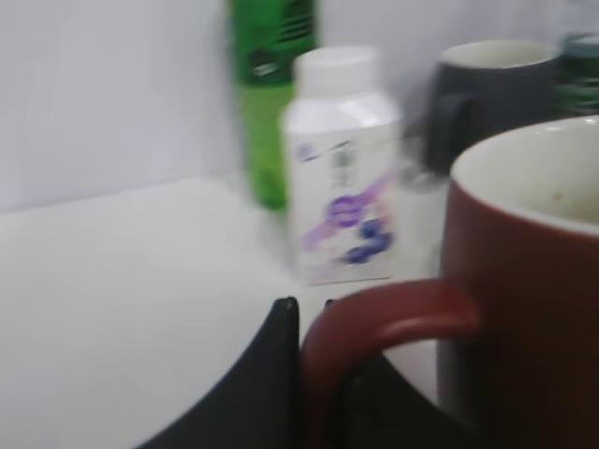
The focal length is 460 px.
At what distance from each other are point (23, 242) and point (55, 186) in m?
0.056

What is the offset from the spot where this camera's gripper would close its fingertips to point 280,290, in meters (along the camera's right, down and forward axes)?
(-0.013, 0.013, 0.132)

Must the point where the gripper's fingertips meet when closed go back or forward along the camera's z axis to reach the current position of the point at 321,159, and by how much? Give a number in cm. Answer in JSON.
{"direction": "forward", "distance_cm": 10.3}

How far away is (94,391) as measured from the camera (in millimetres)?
204

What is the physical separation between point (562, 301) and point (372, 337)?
0.028 m

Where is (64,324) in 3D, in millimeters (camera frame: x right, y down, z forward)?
(-125, 61, 246)

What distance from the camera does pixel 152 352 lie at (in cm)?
22.1

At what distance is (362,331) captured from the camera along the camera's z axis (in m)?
0.077

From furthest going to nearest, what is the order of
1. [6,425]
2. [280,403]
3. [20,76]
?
[20,76]
[6,425]
[280,403]

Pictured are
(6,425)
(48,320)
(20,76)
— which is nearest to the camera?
(6,425)

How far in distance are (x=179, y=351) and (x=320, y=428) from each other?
150mm

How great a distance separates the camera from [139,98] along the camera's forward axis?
1.146ft

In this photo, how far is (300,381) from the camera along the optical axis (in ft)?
0.291

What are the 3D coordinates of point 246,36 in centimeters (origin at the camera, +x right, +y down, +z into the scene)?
(-3.2, -10.5, 27.9)

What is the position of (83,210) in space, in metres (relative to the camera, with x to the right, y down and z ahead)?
(-0.166, 0.001, 0.358)

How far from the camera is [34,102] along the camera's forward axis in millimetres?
328

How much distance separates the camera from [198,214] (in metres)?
0.335

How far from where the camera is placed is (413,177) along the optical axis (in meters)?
0.339

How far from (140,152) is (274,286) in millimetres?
183

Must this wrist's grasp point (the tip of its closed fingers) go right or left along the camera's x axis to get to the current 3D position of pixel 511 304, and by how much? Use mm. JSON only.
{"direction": "right", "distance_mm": 30}

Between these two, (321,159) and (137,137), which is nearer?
(321,159)

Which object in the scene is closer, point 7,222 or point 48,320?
point 48,320

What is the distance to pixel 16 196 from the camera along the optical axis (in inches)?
14.05

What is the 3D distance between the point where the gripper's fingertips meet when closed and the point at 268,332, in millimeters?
26

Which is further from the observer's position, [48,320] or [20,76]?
[20,76]

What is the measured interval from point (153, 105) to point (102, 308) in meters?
0.167

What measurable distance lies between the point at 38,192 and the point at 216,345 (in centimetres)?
22.7
